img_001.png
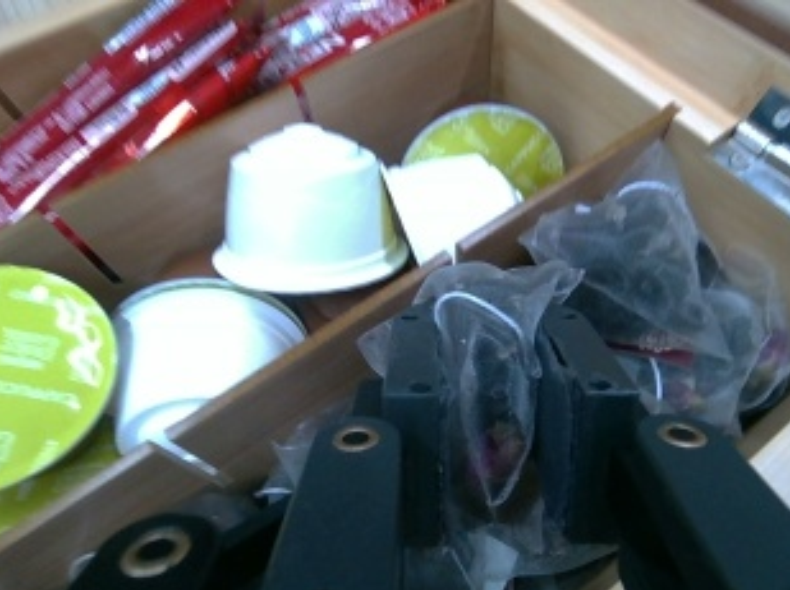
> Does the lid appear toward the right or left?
left
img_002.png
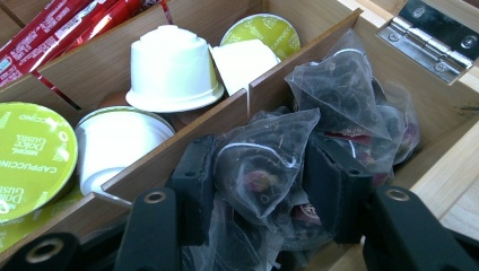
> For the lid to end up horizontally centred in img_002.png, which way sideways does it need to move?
right
